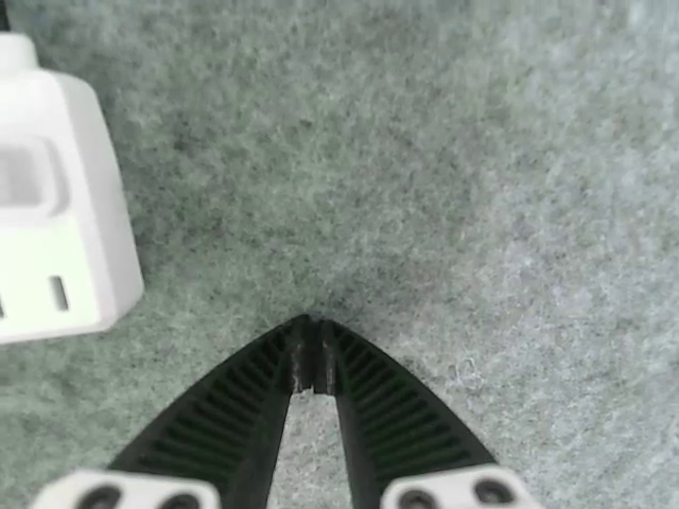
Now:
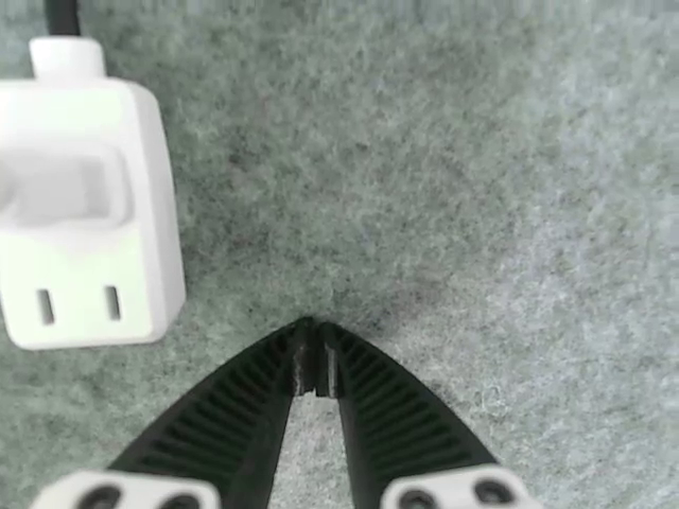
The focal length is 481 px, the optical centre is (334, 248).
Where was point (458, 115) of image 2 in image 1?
[401, 83]
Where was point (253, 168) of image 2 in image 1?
[199, 153]
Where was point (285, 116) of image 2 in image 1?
[226, 98]
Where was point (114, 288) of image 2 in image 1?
[59, 279]
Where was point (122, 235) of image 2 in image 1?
[59, 224]
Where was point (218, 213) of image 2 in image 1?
[168, 201]
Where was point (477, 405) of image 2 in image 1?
[453, 379]
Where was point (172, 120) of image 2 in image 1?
[113, 111]
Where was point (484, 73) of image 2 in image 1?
[423, 39]
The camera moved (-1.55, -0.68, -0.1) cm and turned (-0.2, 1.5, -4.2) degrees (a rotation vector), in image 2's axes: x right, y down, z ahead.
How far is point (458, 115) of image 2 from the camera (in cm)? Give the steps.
Same point in image 1: (401, 83)
Lens distortion: small
With the camera's turn undone = (401, 83) rotated by (0.2, -1.5, 4.2) degrees = (400, 87)
Disparity in x = 400 - 458 = -58 px
Pixels from centre = 400 - 334 = 66 px
Depth = (focal length × move right - pixels from centre × move ahead) / disparity = (481 × (-1.55) - 66 × (-0.1)) / (-58) = (-745.55 - (-6.6)) / (-58) = -738.95 / (-58) = 12.7 cm
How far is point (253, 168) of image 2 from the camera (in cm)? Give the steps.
Same point in image 1: (199, 153)
Lens distortion: small
With the camera's turn undone = (199, 153) rotated by (0.2, -1.5, 4.2) degrees = (193, 140)
Disparity in x = 193 - 253 = -60 px
Pixels from centre = 193 - 334 = -141 px
Depth = (focal length × move right - pixels from centre × move ahead) / disparity = (481 × (-1.55) - (-141) × (-0.1)) / (-60) = (-745.55 - 14.1) / (-60) = -759.65 / (-60) = 12.7 cm
